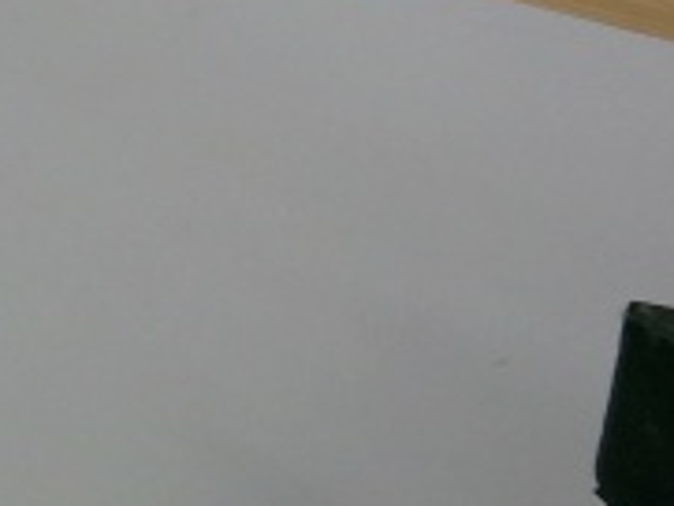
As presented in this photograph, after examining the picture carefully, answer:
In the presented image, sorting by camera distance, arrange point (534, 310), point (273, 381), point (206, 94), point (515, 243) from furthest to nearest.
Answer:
1. point (206, 94)
2. point (515, 243)
3. point (534, 310)
4. point (273, 381)

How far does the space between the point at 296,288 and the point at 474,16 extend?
8.30 inches

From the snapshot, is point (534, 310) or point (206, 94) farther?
point (206, 94)

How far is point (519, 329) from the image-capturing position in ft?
0.929

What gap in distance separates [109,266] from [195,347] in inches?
2.07

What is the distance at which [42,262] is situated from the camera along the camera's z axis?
0.295 meters

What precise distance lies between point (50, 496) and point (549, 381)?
157 millimetres

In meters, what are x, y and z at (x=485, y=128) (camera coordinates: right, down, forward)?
(0.060, -0.052, 0.365)

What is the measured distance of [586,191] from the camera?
1.104ft

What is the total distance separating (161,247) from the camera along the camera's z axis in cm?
30.4

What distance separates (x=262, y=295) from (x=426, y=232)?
0.068 m

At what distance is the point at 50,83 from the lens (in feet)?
1.261

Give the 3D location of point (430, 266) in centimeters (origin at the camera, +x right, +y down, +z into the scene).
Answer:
(3.1, 0.5, 30.3)

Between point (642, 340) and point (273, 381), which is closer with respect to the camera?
point (642, 340)

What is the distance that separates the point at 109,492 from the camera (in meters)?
0.228

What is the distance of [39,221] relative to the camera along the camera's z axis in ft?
1.022

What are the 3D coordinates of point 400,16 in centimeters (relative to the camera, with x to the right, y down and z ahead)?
(3.0, -12.1, 43.5)

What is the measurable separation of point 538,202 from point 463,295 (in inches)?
2.35

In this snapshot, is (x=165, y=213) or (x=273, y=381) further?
(x=165, y=213)

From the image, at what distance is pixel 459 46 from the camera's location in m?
0.413

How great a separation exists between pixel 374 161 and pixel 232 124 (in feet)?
0.217

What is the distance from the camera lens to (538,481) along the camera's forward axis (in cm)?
24.2

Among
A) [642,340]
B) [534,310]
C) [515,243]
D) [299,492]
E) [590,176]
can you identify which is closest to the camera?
[642,340]
